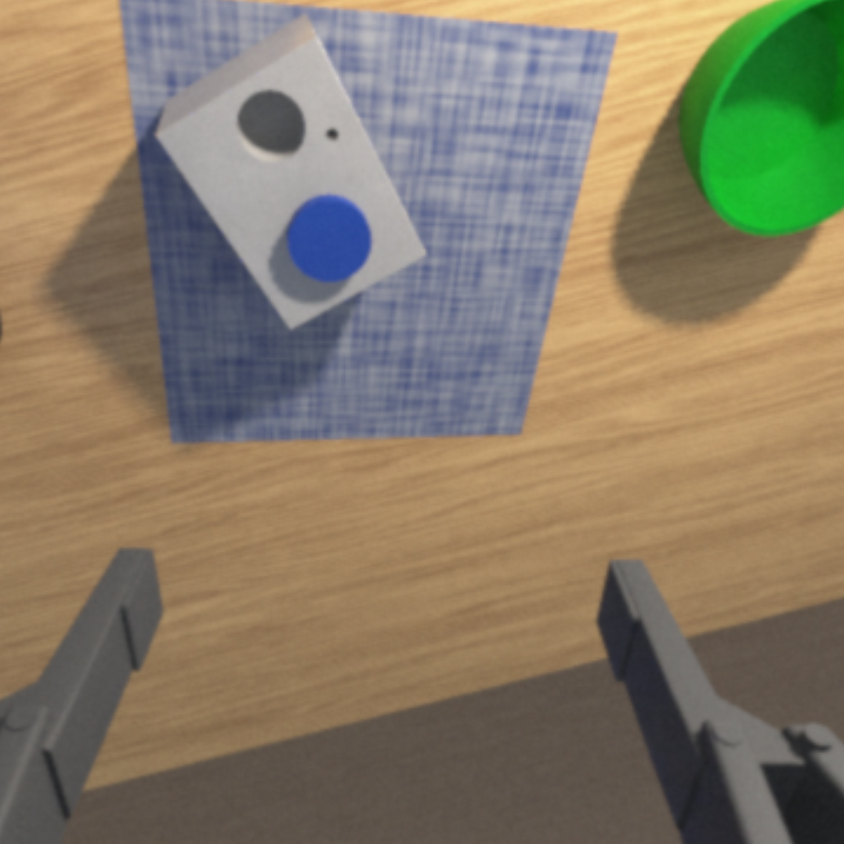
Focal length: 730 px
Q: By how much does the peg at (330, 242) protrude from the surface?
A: About 1.0cm
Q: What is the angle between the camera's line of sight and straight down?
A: About 37°
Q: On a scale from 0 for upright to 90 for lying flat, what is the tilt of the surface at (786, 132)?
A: About 90°
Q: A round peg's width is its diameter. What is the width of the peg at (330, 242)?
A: About 4.7cm
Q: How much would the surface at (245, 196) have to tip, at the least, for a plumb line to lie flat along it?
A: About 90°
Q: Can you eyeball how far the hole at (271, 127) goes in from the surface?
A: About 2.7cm
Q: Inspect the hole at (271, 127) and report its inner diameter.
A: About 3.5cm
